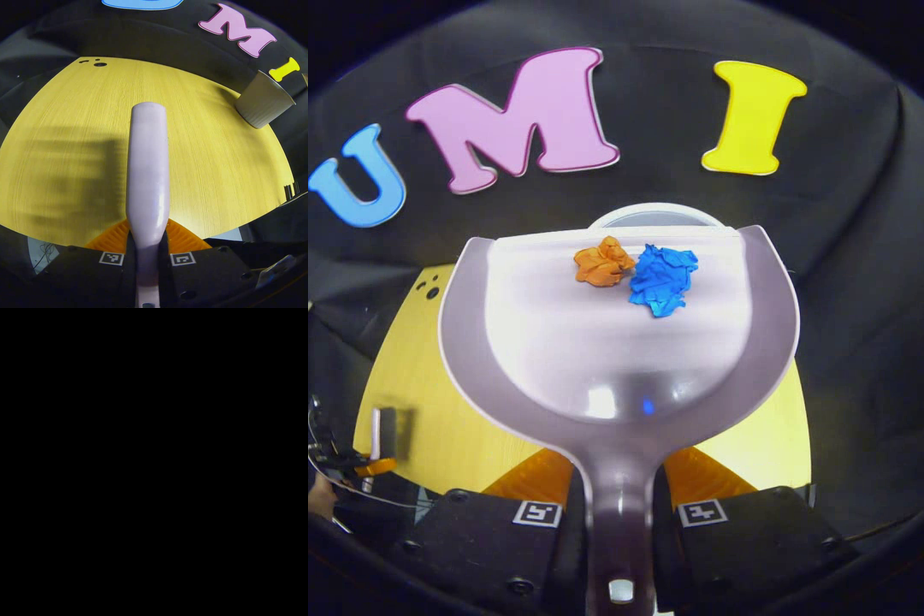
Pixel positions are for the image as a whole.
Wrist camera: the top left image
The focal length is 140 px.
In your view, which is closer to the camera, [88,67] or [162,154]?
[162,154]

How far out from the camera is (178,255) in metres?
0.064

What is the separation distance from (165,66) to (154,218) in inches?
25.74

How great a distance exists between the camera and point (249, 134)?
41.5cm

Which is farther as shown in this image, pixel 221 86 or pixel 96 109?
pixel 221 86

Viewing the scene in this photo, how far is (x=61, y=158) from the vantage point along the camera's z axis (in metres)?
0.192

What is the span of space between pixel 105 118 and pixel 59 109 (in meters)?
0.115

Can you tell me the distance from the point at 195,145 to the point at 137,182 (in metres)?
0.221

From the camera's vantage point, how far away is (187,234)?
9.8 cm

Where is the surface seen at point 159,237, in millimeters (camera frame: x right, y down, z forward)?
(6, 77, 93)

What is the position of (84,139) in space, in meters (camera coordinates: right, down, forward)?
(-0.124, -0.029, 0.222)

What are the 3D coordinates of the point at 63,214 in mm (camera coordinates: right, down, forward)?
(-130, 100, 151)

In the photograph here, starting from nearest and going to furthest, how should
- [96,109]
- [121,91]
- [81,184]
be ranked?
[81,184] < [96,109] < [121,91]

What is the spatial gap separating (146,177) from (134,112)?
7.5cm

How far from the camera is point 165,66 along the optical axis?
0.516m

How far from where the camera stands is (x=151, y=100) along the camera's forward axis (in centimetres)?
33.1

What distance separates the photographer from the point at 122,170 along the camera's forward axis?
0.708 feet

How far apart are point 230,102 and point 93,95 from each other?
54.7 cm

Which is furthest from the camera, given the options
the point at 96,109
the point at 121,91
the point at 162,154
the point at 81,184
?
the point at 121,91

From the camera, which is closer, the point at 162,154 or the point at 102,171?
the point at 162,154

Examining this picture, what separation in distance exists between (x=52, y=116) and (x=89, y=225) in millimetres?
254

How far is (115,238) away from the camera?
8.9 cm

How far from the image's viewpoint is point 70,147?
0.206 meters
